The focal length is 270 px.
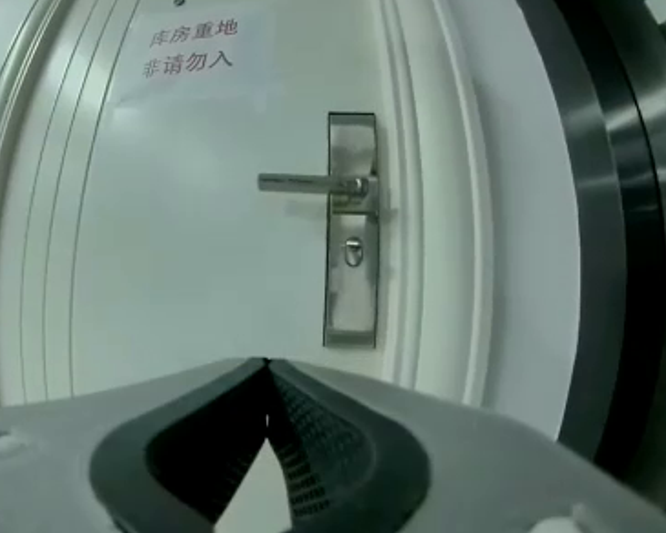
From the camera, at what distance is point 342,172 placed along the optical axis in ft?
1.17

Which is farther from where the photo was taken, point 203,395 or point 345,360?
point 345,360

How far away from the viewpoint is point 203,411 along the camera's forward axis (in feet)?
0.22

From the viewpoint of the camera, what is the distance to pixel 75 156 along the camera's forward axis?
33.6 cm

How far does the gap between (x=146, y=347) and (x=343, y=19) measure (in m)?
0.62

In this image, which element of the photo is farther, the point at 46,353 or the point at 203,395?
the point at 46,353

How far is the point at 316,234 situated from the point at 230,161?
164 millimetres

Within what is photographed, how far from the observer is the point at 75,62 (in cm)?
32.6

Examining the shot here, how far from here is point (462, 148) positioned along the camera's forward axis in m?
0.32

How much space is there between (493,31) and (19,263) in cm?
97.1

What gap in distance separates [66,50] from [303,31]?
1.907 feet

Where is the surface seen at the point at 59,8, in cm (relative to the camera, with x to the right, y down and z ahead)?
(-68.2, -66.6, 28.8)

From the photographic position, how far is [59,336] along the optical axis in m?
0.34

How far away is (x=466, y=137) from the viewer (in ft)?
1.04

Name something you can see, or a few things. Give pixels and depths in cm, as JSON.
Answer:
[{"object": "handle", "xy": [314, 185], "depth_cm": 30.3}, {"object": "keyhole", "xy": [353, 250], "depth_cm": 35.5}]

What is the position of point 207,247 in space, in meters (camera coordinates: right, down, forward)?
(-0.174, -0.024, 0.355)

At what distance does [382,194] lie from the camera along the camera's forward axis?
35.6 cm
